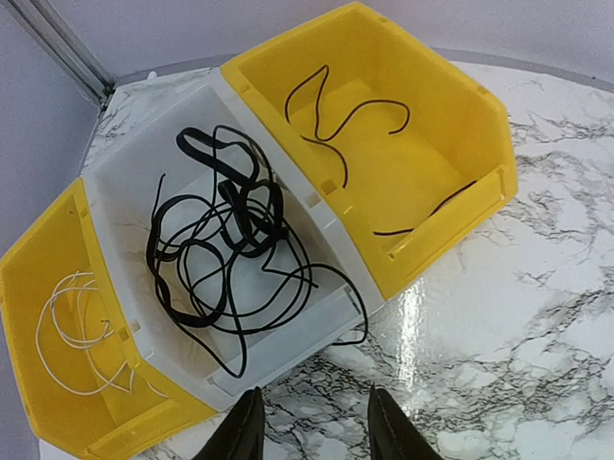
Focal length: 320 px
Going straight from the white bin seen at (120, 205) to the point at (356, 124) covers 19.2 cm.
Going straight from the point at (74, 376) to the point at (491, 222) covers 34.8 cm.
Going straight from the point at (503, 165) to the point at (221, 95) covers 18.0 cm.
